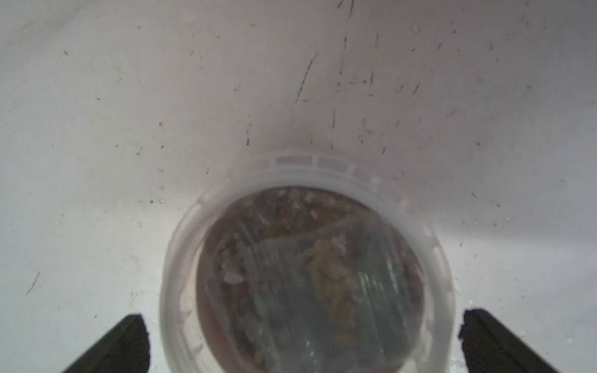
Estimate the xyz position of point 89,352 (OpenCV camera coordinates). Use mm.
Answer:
(-50, 36, 87)

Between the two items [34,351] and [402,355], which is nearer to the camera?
[402,355]

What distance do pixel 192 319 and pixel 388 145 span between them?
8.9cm

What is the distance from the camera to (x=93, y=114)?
145mm

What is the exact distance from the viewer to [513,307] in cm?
14.5

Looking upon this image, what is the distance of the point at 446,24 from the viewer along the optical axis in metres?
0.121

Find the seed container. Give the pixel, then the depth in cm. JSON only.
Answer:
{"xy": [306, 298], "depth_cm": 8.7}

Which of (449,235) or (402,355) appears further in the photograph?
(449,235)

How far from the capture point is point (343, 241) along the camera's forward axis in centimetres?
8.2

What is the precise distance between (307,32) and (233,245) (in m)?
0.084

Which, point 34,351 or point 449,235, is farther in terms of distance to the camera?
point 34,351

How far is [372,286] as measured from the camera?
84 mm

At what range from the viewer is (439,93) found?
0.127m

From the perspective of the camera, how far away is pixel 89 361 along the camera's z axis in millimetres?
85

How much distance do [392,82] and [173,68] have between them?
9.0 centimetres

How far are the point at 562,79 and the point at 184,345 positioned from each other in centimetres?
15.0

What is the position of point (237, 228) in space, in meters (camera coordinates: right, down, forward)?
(-0.015, 0.009, 0.084)

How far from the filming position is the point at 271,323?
0.295 feet
